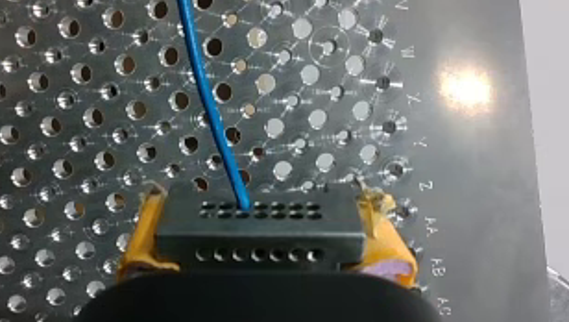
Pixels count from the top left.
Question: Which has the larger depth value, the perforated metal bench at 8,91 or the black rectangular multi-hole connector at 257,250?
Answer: The perforated metal bench.

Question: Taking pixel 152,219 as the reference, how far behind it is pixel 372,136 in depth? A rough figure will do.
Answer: 0.15 m.

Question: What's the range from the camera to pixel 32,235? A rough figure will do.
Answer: 0.27 m.

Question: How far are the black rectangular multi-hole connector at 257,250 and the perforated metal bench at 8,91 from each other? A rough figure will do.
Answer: 0.19 m.

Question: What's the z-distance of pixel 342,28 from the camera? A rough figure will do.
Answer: 0.26 m.

